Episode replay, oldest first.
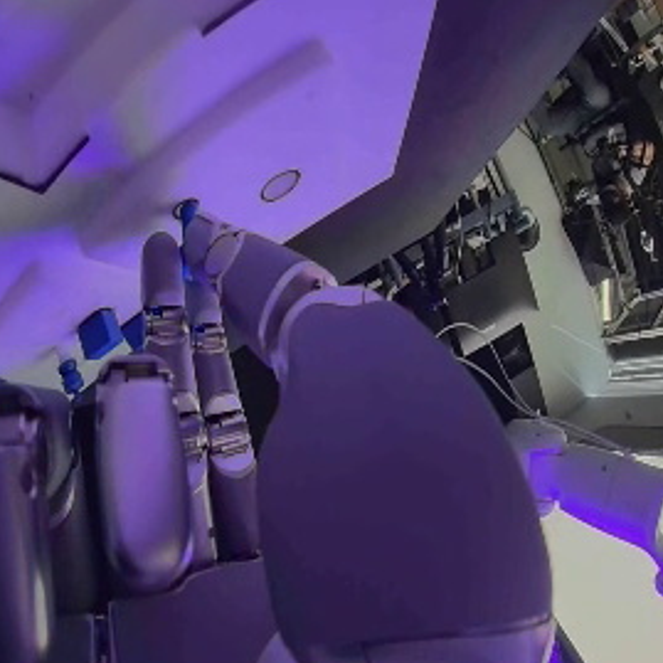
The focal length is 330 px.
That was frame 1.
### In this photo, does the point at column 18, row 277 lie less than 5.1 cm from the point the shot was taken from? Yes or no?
No.

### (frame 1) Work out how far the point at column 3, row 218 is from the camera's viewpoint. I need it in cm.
6.8 cm.

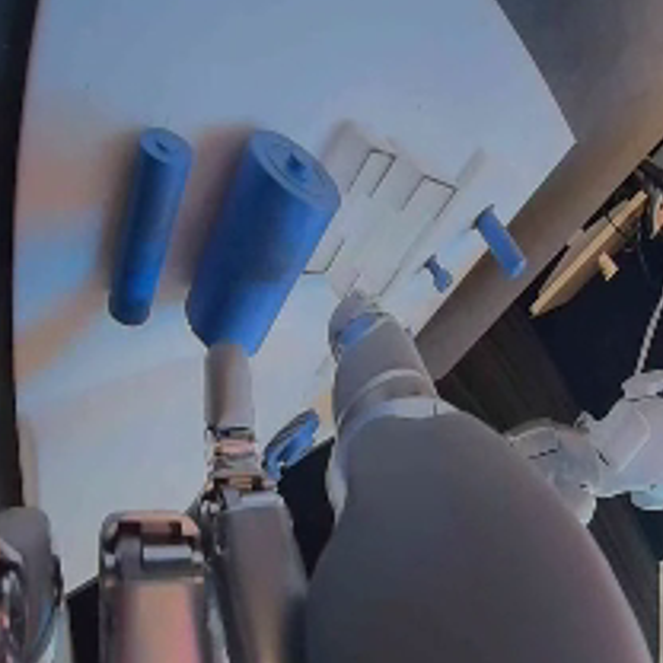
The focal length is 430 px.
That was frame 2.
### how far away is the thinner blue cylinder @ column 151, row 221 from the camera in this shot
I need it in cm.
10.8 cm.

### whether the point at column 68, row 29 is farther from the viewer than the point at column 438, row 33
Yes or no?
No.

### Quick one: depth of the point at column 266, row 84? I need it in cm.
12.1 cm.

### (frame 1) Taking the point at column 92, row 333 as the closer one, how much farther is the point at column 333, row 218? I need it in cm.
12.7 cm.

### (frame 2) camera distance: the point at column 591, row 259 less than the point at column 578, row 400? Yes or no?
Yes.

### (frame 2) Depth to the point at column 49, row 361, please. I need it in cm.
12.9 cm.

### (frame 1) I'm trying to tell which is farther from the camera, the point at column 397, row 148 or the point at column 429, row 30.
The point at column 397, row 148.

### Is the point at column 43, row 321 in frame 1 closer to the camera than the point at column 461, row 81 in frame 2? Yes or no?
Yes.

